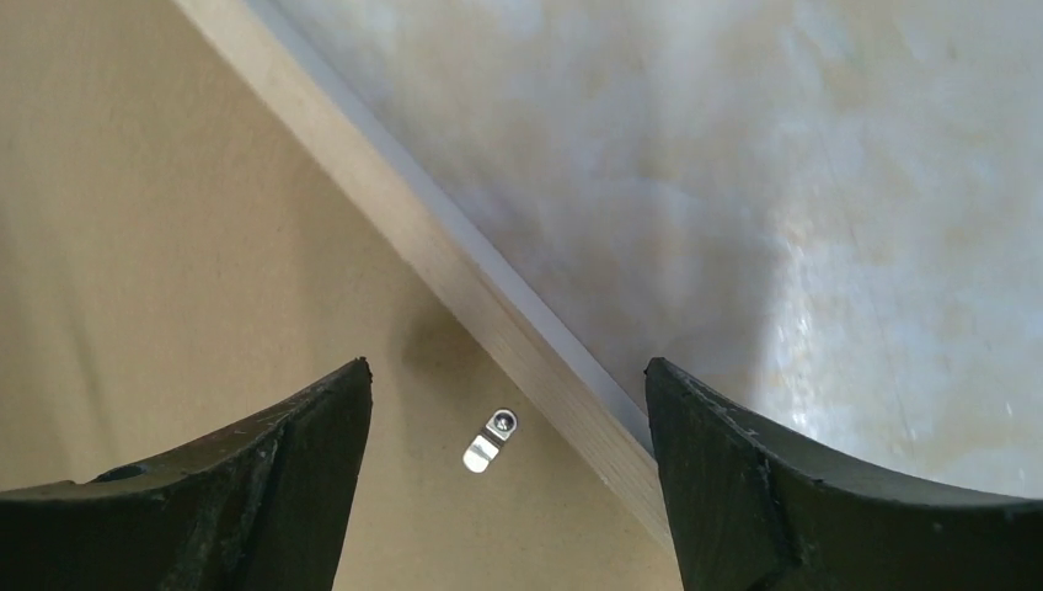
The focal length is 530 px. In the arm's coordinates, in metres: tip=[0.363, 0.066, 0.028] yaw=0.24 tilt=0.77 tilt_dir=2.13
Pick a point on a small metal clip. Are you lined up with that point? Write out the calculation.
Small metal clip: at (501, 425)
Spot straight below the gripper: (521, 360)
Offset right in the image ≈ -0.007 m
Offset up in the image ≈ -0.022 m
Image right, in the arm's axes = (cos(yaw), sin(yaw)) = (cos(0.24), sin(0.24)) = (0.971, 0.238)
Image up, in the arm's axes = (-sin(yaw), cos(yaw)) = (-0.238, 0.971)
Move = offset right * image right + offset up * image up = -0.007 * (0.971, 0.238) + (-0.022) * (-0.238, 0.971) = (-0.002, -0.023) m
New position = tip + move = (0.363, 0.066) + (-0.002, -0.023) = (0.361, 0.043) m
Length of the move = sqrt((-0.002)^2 + (-0.023)^2) = 0.023 m
Lined up (within 0.02 m)? 0.023 >= 0.02, so no
